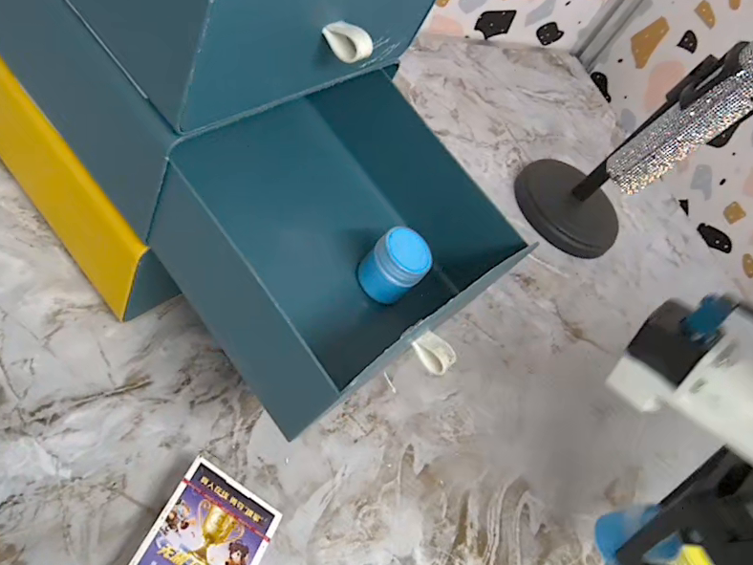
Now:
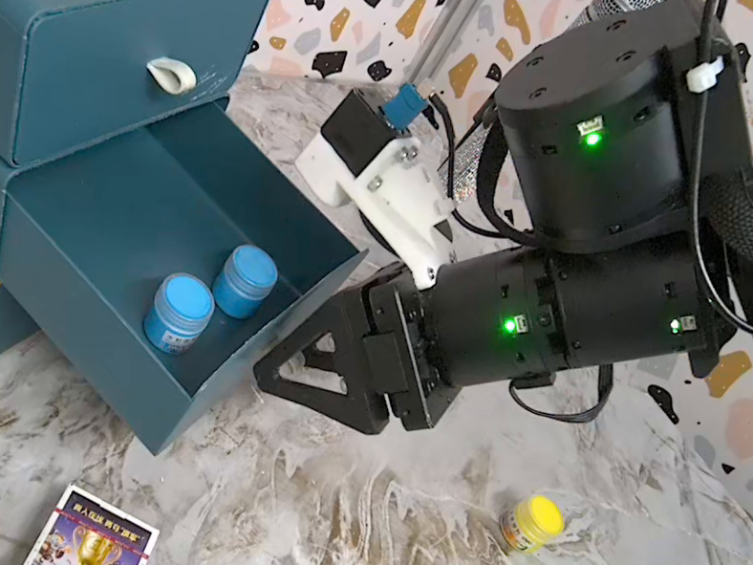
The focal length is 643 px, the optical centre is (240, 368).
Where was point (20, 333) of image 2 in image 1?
[161, 297]
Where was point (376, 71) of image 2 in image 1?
[547, 33]
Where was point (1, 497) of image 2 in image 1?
[131, 460]
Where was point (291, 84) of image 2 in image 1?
[451, 46]
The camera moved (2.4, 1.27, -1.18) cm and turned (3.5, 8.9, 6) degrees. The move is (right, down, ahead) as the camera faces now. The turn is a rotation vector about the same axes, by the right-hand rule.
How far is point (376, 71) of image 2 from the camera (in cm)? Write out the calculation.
In image 1: (547, 33)
Lens distortion: small, but non-square pixels can throw off triangulation
Estimated depth ~ 91.8 cm
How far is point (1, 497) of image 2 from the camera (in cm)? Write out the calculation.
In image 1: (131, 460)
Lens distortion: small, but non-square pixels can throw off triangulation
Estimated depth ~ 37.4 cm
